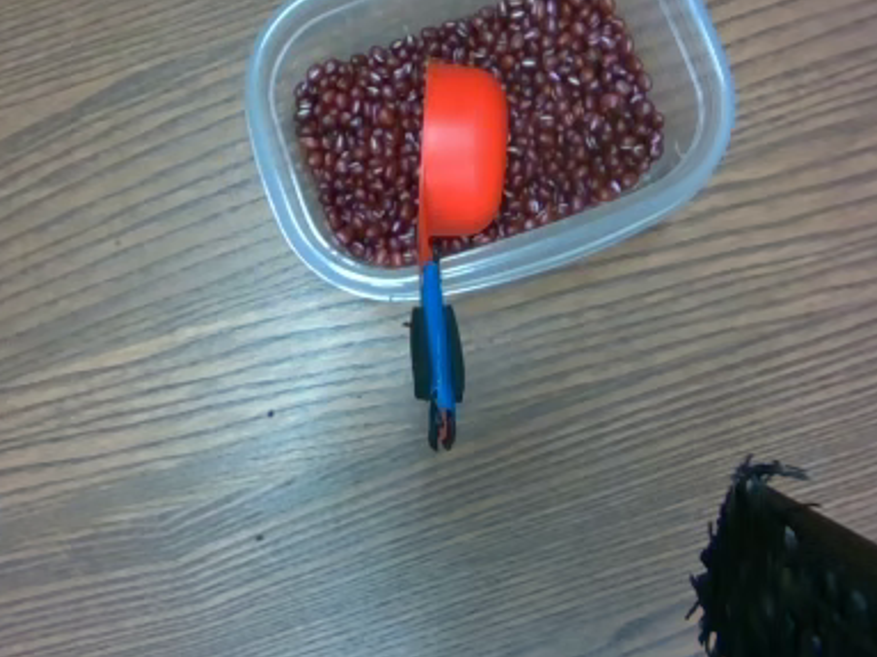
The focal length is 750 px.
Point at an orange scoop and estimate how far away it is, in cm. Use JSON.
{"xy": [463, 129], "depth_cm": 25.0}
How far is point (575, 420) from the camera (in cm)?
30.7
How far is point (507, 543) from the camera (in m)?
0.30
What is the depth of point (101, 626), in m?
0.31
